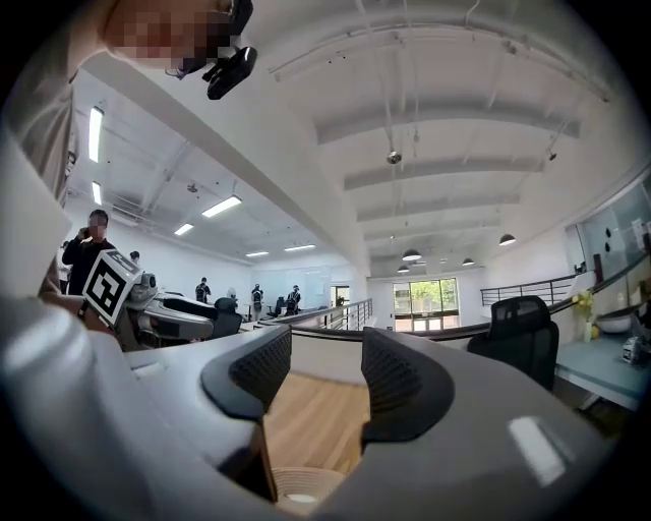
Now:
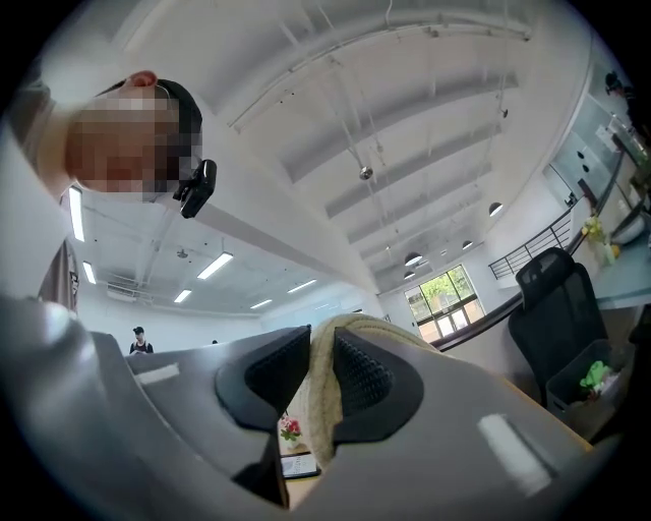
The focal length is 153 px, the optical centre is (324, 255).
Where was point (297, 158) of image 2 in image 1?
[330, 121]
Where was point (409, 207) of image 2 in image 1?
[426, 205]
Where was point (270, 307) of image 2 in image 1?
[264, 259]
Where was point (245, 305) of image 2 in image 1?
[242, 251]
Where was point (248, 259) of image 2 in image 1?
[255, 208]
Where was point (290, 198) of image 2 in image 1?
[311, 160]
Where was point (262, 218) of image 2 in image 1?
[279, 172]
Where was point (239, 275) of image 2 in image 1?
[243, 221]
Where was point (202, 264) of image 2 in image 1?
[210, 202]
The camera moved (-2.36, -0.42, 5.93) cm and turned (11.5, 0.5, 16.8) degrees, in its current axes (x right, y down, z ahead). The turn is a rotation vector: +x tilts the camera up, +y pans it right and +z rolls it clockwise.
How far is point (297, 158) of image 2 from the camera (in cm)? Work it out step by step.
Same point in image 1: (330, 121)
Lens distortion: too large to triangulate
Depth ≈ 224.7 cm
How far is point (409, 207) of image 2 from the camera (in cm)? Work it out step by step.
Same point in image 1: (426, 205)
Lens distortion: too large to triangulate
Depth ≈ 422.3 cm
